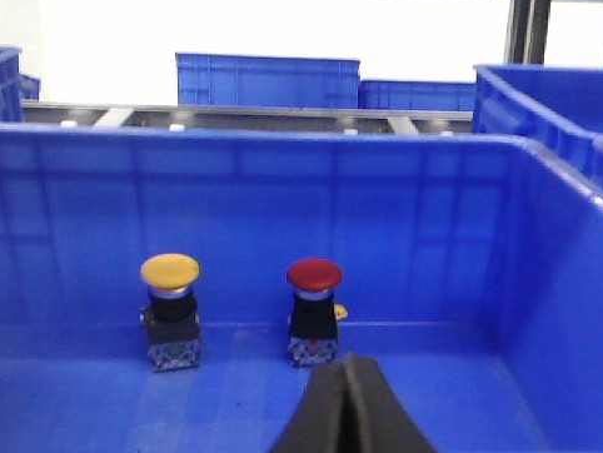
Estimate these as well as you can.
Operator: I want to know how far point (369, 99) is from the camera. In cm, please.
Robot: roughly 151.2cm
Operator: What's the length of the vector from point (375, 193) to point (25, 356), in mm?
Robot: roughly 270mm
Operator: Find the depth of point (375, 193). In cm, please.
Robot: roughly 43.5cm
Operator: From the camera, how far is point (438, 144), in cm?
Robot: roughly 42.2cm
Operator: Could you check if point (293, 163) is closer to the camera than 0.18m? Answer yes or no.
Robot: no
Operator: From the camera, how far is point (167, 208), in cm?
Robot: roughly 43.7cm
